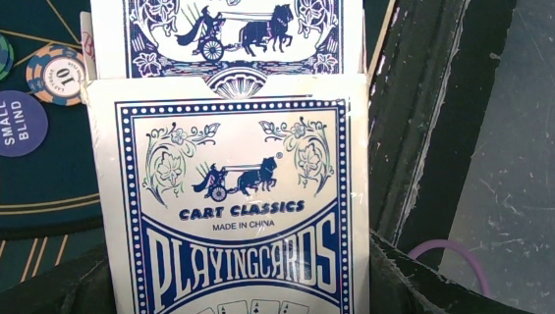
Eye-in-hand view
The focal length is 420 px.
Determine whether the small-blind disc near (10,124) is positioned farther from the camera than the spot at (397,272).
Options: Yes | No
Yes
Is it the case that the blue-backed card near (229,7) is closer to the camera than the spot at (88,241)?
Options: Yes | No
Yes
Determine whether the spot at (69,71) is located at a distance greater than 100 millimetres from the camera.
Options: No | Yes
Yes
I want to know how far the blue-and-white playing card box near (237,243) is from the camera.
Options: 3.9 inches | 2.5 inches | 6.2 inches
3.9 inches
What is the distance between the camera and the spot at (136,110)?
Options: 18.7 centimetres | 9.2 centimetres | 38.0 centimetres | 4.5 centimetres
9.2 centimetres
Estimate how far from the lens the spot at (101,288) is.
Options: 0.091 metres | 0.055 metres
0.091 metres
